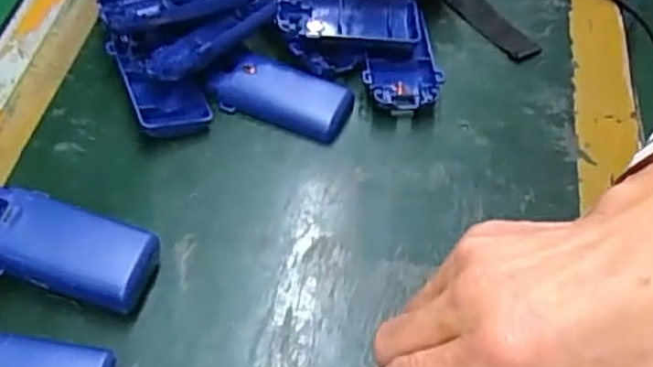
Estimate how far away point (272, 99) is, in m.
0.417
